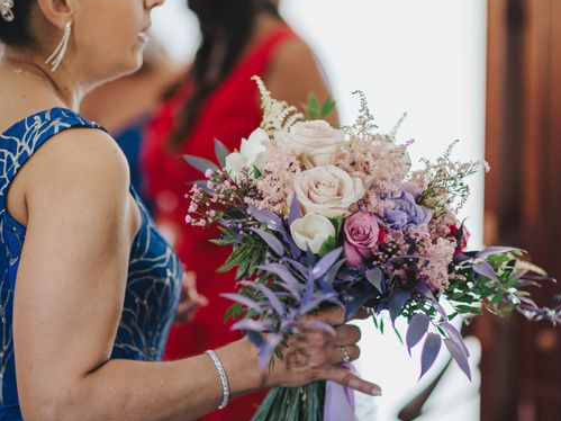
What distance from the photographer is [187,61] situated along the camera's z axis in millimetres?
2786

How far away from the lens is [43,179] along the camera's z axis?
1.17 meters

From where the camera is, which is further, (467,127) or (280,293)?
(467,127)

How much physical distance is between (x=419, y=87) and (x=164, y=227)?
36.1 inches

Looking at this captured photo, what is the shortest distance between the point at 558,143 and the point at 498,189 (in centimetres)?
22

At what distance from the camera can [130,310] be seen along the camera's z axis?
4.54 feet

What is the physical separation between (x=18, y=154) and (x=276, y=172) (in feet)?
1.21

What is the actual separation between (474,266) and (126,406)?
0.52m

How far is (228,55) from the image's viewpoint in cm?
267

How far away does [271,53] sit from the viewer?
2.54m

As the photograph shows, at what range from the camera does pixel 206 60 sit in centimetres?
275

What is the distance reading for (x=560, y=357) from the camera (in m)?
2.48

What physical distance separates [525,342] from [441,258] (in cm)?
147

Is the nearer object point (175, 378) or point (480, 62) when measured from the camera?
point (175, 378)

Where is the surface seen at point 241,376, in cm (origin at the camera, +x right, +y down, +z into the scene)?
(-6, 24, 122)

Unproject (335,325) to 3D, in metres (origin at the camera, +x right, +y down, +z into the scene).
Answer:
(0.08, 0.17, 1.26)

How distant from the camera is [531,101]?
2532 mm

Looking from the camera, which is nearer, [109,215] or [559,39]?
[109,215]

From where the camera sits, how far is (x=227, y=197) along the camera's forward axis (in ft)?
4.05

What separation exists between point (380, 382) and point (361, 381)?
1485mm

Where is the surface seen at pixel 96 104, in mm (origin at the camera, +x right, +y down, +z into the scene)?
(-654, -376, 3020)
